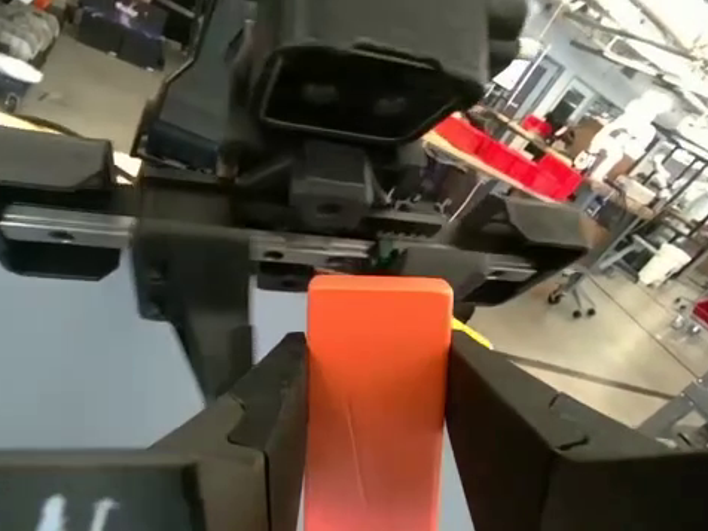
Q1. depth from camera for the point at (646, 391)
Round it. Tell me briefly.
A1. 340 cm.

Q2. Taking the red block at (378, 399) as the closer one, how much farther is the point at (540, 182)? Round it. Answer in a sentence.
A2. The point at (540, 182) is farther by 281 cm.

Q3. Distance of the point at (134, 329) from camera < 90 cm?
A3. Yes

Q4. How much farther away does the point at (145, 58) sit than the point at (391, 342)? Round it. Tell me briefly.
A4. About 316 cm further away.

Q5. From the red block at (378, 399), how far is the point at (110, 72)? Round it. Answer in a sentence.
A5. My estimate is 358 cm.

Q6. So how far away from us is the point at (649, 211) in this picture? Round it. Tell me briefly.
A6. Maybe 355 cm.

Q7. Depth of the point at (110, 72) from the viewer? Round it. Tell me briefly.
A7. 303 cm.

